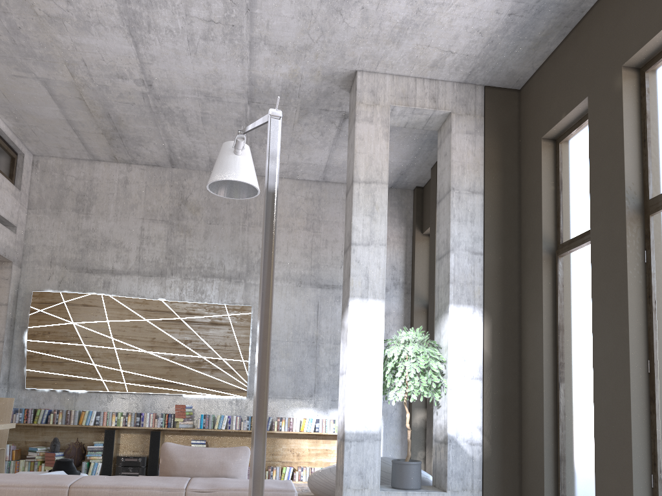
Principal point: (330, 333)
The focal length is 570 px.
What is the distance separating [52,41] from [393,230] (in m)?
5.79

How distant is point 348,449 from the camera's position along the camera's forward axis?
6058 mm

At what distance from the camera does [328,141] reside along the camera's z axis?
8.39 metres

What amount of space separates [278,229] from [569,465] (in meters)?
6.06

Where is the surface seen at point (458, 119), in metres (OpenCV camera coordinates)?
(1.51, -2.52, 6.68)

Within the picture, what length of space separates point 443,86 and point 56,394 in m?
7.19

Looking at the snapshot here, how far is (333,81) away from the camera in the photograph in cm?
682

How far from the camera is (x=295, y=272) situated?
968cm

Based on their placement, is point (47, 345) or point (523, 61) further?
point (47, 345)

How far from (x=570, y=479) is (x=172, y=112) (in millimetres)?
6700

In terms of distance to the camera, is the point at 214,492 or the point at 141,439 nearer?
the point at 214,492

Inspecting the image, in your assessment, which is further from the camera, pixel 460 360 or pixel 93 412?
pixel 93 412

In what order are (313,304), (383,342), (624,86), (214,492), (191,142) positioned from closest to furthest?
1. (214,492)
2. (624,86)
3. (383,342)
4. (191,142)
5. (313,304)

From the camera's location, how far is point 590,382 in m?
5.44

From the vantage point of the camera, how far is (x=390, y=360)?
6.46 meters

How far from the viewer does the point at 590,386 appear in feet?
17.8

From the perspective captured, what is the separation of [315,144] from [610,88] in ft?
14.7

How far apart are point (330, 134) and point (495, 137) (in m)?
2.49

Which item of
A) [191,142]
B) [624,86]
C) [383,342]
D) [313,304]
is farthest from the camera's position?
[313,304]

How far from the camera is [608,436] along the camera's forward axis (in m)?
4.80

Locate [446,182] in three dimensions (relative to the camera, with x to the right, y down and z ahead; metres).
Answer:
(1.37, -1.79, 6.73)

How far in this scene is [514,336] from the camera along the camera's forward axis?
21.2 feet

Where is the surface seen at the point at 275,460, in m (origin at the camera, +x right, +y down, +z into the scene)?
(-0.91, 2.07, 9.25)
